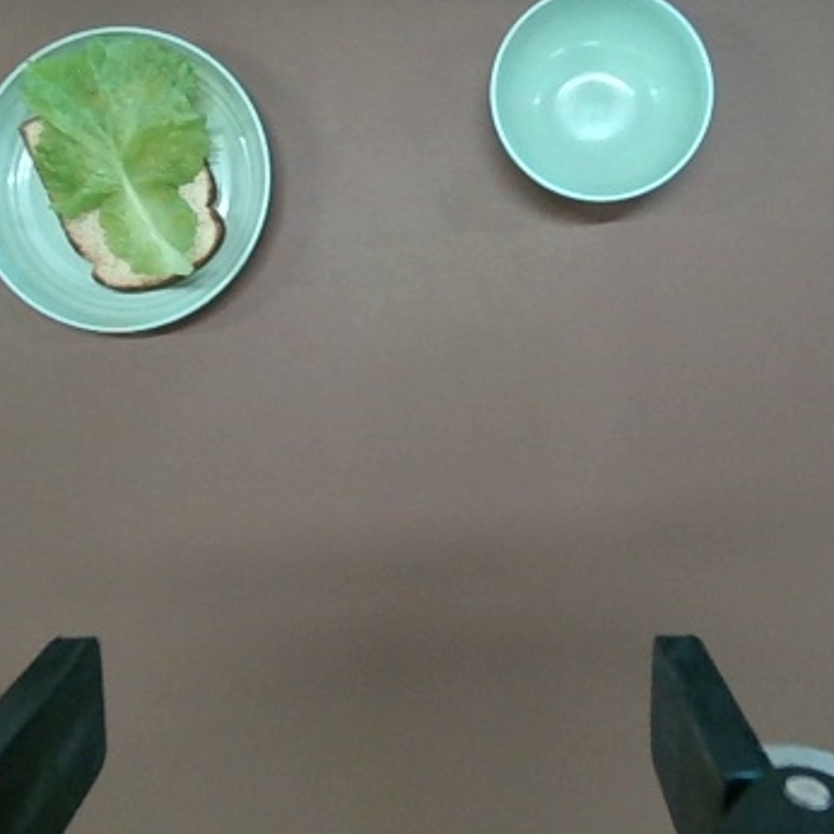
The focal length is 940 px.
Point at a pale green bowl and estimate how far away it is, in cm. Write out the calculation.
Location: (601, 78)
Edges: (490, 92), (712, 92)
Apparent size = 712 - 490 = 222 px
Real size ≈ 13.5 cm
Depth = focal length * real size / apparent size = 940 * 13.5 / 222 = 57.2 cm
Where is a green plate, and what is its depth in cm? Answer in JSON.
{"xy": [27, 247], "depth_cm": 61.5}
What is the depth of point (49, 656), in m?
0.141
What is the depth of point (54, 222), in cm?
61.7
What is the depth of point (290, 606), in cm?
61.4
